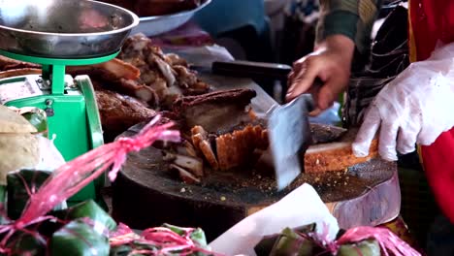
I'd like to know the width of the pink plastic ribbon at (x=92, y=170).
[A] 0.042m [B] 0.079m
A
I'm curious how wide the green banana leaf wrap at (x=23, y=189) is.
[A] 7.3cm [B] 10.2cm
A
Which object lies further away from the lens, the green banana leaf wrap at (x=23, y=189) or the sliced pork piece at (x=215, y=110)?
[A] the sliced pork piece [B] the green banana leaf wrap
A
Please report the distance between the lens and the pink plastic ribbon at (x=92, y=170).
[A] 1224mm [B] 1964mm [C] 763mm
A
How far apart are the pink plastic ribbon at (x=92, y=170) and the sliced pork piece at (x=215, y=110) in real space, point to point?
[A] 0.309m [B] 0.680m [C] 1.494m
B
